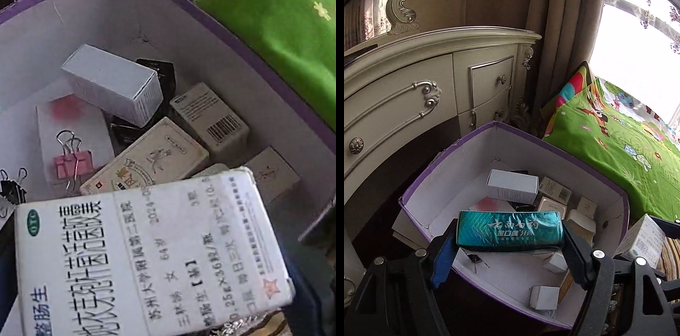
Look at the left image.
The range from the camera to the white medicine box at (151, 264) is 8.1 cm.
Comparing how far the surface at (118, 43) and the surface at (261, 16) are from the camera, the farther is the surface at (118, 43).
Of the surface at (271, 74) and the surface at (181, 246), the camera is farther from the surface at (271, 74).
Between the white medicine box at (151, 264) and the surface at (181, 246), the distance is 0.8 cm.
